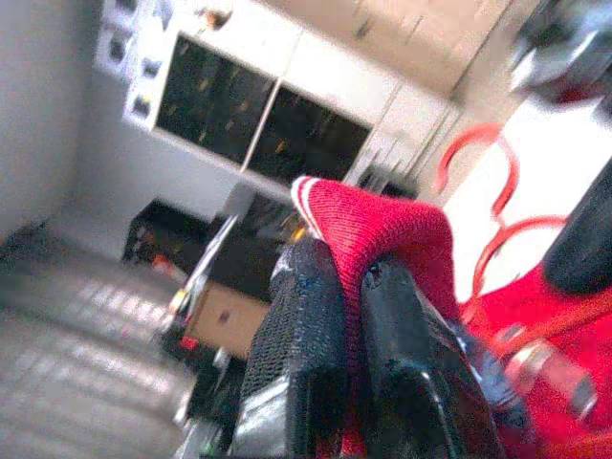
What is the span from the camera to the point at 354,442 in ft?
0.226

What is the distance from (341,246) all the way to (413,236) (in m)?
0.018

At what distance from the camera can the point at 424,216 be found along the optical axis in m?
0.089

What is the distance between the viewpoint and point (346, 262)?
0.076 meters

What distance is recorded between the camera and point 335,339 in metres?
0.060

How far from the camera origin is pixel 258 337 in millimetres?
67

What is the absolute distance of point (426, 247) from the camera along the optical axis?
9.2 cm

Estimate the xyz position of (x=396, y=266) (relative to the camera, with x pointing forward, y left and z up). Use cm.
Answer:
(7.3, -1.7, -0.7)

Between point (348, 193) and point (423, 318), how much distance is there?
0.039 m

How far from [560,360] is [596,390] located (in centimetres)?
2.4

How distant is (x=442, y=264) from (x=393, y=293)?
0.039 metres

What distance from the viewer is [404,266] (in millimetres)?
74

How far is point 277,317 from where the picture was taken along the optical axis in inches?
2.60

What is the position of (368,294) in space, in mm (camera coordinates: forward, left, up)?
(70, -11, -12)

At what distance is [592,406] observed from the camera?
21.0 cm

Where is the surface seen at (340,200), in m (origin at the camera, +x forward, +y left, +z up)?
(0.091, -0.008, 0.007)
